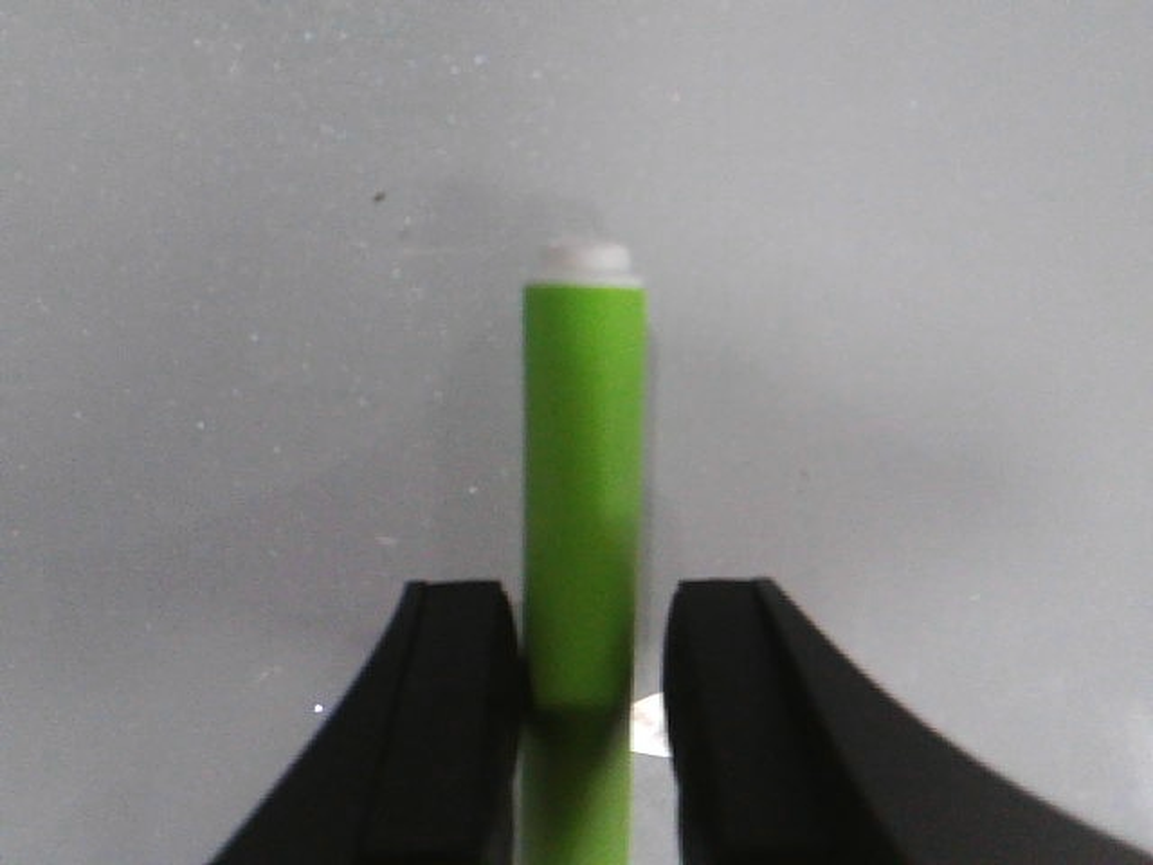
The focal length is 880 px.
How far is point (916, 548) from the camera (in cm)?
12.6
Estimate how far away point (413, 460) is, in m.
0.122
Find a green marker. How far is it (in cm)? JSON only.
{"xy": [586, 487], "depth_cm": 10.2}
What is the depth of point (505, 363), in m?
0.121
